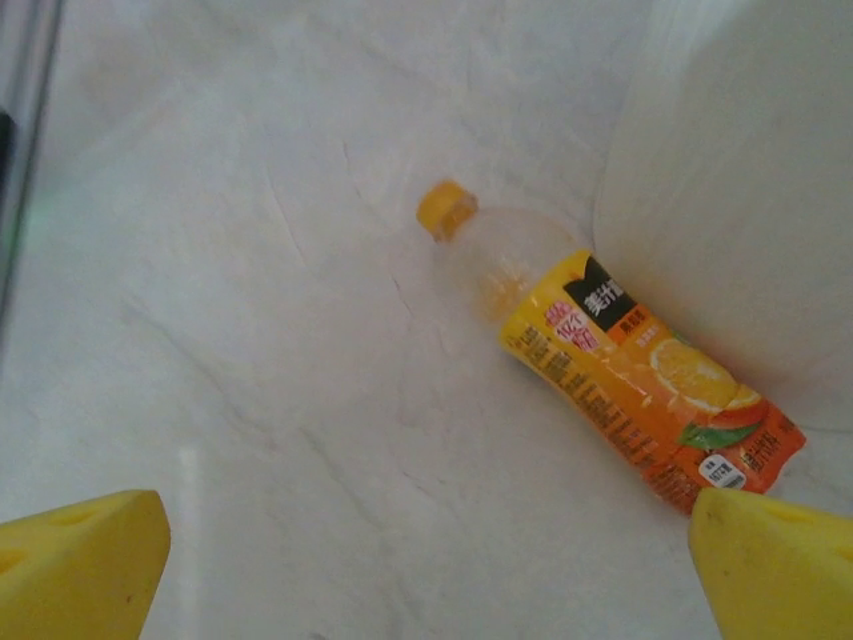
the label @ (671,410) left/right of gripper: Right.
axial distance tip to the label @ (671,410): 105mm.
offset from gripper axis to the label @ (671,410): Right 99mm, down 52mm.
